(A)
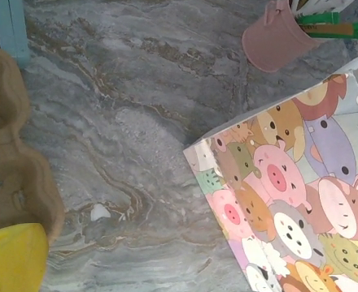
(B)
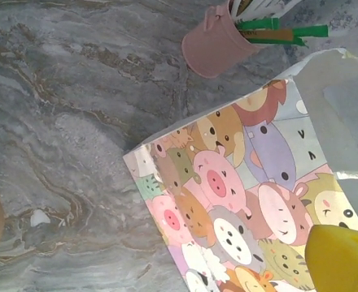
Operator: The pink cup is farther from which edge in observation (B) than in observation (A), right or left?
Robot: Right
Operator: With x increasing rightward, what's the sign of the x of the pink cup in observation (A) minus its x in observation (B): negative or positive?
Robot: Positive
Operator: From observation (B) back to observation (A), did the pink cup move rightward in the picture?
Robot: Yes
